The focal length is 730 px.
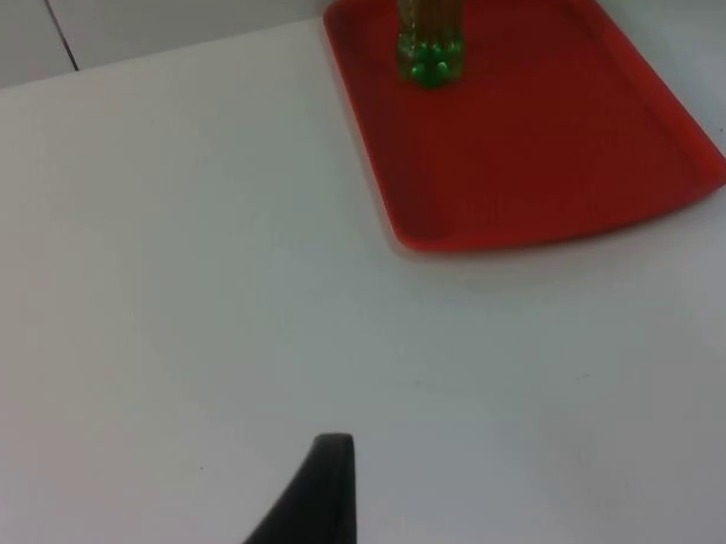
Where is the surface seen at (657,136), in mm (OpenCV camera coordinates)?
(237, -109, 588)

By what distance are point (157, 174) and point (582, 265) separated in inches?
13.67

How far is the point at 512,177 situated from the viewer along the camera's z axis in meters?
0.57

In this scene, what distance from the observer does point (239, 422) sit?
1.480ft

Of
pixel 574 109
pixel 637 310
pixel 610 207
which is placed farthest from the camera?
pixel 574 109

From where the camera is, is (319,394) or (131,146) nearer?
(319,394)

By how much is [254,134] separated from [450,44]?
0.612 feet

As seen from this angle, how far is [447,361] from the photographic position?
1.533ft

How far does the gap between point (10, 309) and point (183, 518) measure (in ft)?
0.71

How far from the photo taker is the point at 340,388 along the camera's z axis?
1.510 ft

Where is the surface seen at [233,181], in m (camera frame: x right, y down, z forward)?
(-0.105, -0.074, 0.597)

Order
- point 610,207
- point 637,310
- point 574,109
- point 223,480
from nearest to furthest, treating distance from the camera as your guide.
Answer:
point 223,480 → point 637,310 → point 610,207 → point 574,109

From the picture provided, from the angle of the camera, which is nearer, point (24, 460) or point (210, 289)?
point (24, 460)

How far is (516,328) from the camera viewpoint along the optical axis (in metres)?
0.48

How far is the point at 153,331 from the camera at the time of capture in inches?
19.76

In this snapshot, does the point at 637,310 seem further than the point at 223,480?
Yes

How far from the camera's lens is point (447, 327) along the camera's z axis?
485 millimetres

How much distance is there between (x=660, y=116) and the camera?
23.70 inches

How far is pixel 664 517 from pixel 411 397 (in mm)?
155

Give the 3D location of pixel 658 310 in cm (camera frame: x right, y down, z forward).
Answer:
(19.5, 2.6, 48.0)

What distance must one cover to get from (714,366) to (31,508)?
41.6cm

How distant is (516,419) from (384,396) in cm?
8.2

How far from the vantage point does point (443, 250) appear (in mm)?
512
